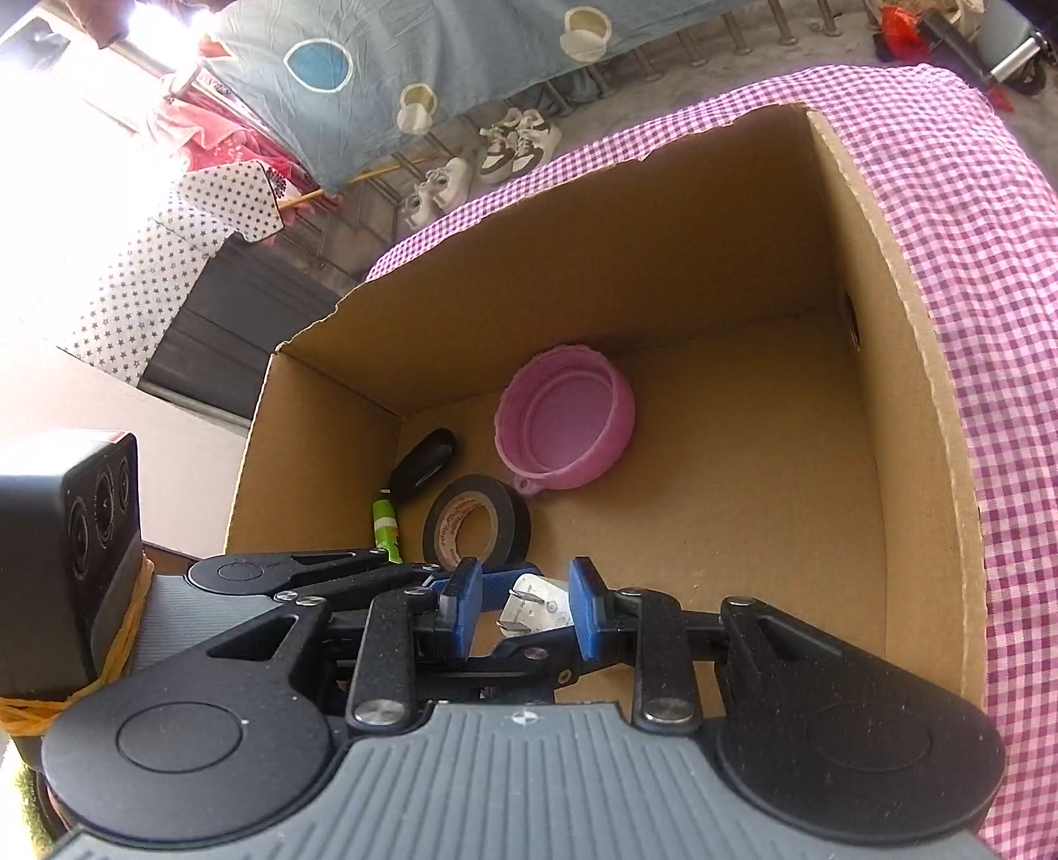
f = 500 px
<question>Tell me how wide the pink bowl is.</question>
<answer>About 7 cm</answer>
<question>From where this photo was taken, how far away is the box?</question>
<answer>About 18 cm</answer>
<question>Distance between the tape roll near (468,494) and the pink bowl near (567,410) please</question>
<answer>About 7 cm</answer>
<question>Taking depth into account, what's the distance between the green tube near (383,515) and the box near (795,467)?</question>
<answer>About 23 cm</answer>
